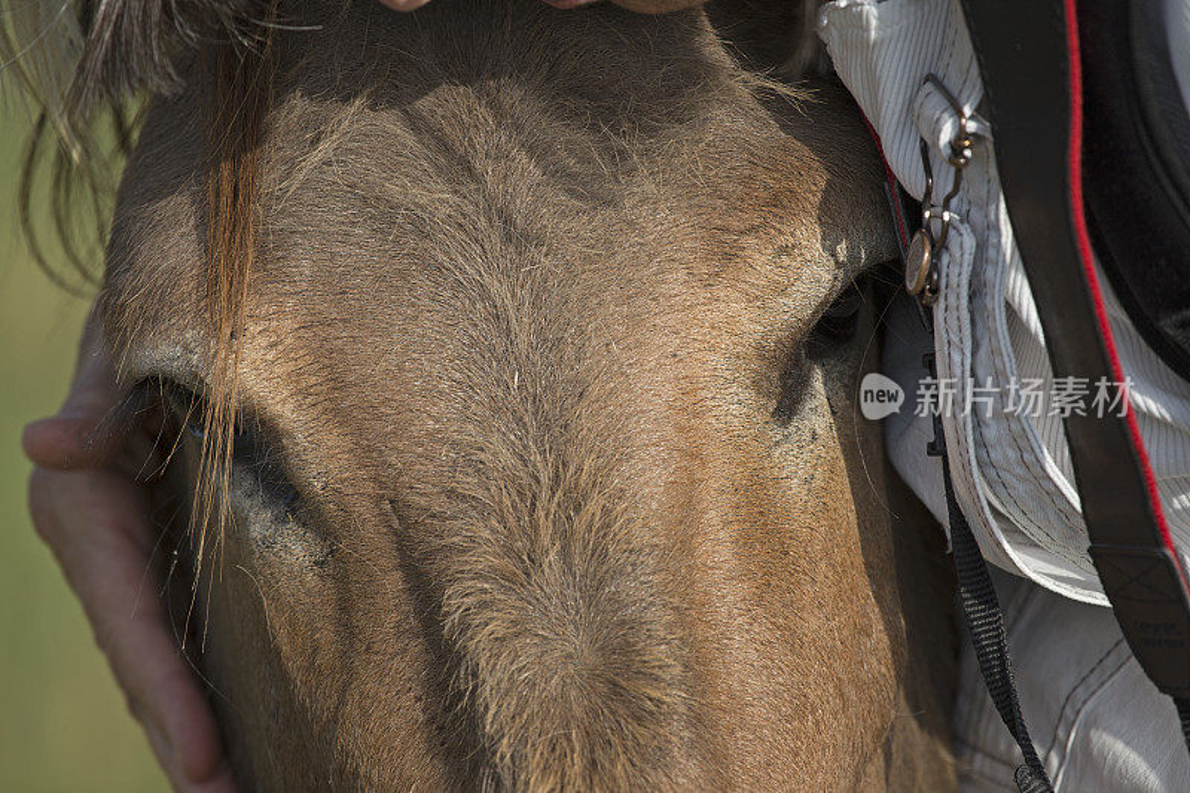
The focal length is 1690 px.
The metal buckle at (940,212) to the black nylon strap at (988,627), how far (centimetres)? 13.9 cm
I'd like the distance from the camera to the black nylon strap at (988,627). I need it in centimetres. 55.0 cm
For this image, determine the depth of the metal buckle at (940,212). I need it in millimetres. 508 mm
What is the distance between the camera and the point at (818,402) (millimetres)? 564 mm
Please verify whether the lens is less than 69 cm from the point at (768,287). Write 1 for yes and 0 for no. 1
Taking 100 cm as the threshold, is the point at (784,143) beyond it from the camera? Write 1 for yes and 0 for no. 0
